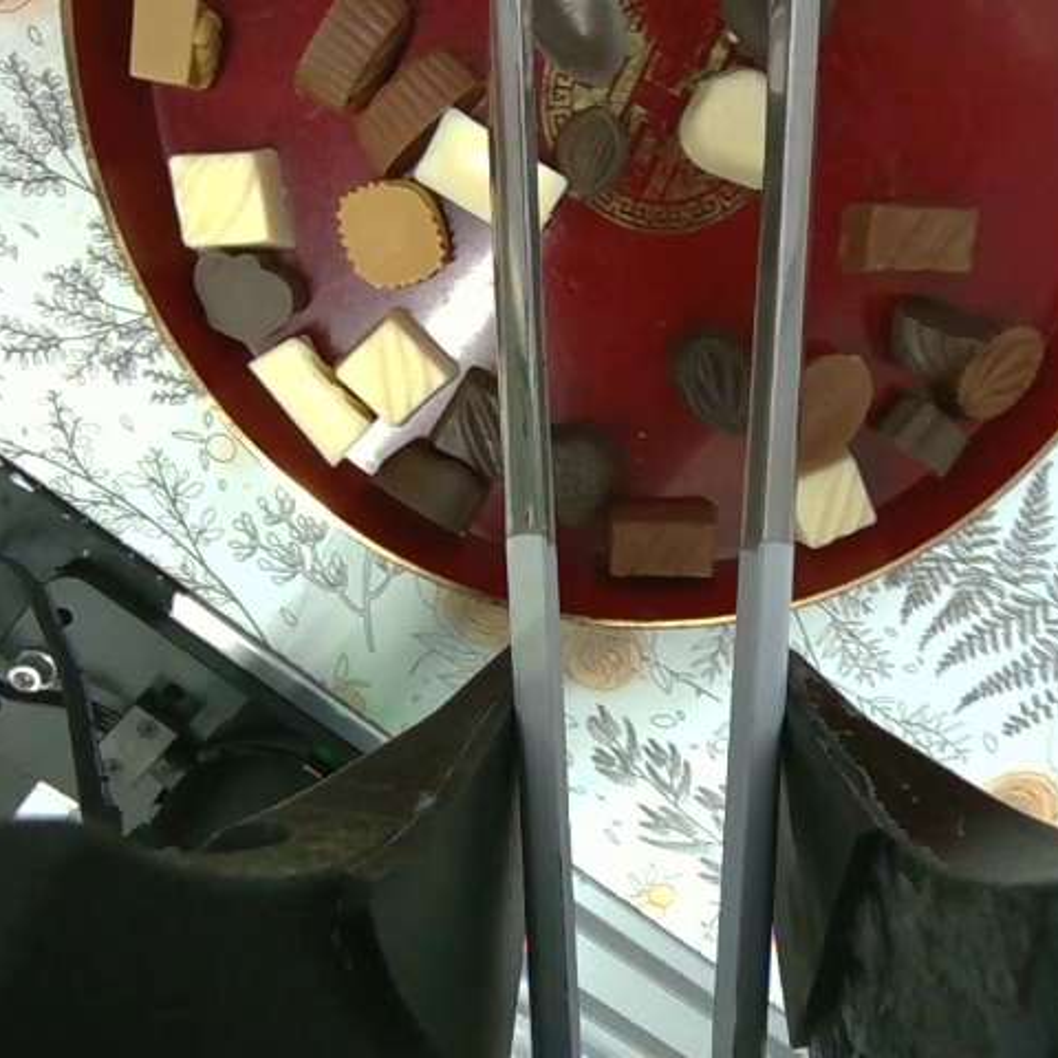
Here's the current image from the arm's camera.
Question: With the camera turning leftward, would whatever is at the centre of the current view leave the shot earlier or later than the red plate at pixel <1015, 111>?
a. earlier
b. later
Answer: b.

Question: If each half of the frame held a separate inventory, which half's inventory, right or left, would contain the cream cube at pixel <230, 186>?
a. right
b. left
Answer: b.

